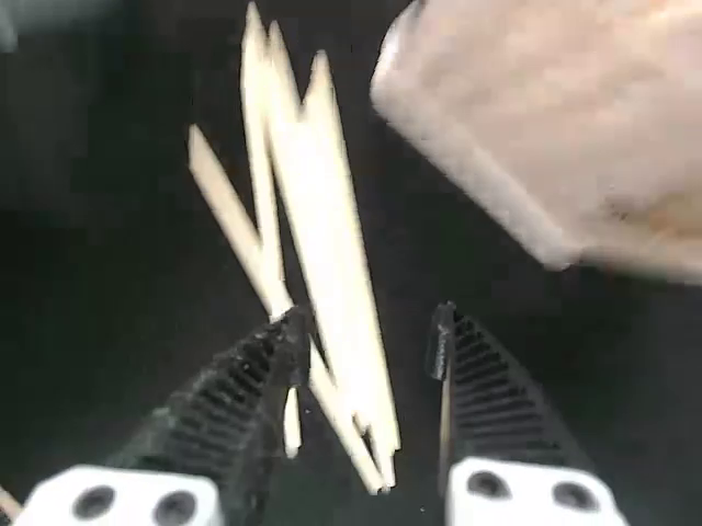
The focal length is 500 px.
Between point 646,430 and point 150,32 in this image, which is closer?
point 150,32

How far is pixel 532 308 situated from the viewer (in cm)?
26.1

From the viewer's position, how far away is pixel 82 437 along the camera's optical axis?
23.6cm

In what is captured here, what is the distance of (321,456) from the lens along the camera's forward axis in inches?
9.93

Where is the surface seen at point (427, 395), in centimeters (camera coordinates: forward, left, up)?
(25.8, -4.3, -7.2)

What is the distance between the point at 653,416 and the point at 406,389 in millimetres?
142

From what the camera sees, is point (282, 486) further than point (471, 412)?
Yes

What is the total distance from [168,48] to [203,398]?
0.18 m

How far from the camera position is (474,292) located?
25.6 cm

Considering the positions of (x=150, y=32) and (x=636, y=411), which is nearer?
(x=150, y=32)

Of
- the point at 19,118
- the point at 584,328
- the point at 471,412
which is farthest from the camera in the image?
the point at 584,328

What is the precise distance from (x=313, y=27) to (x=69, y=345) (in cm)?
18.5

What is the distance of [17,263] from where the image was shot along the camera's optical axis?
0.736 ft

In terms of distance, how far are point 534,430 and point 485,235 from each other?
0.17 metres

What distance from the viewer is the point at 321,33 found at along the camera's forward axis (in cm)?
23.3

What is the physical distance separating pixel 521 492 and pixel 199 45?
221 mm

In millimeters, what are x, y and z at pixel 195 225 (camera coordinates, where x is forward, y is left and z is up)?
(233, 70, 14)

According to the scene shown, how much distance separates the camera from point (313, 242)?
241mm

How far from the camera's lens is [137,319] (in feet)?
0.77

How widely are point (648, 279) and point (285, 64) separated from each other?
8.60 inches

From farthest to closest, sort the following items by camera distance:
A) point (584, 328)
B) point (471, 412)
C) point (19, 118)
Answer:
1. point (584, 328)
2. point (19, 118)
3. point (471, 412)

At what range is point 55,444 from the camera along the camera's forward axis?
235 millimetres

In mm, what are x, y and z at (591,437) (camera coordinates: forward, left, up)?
(273, -135, -100)
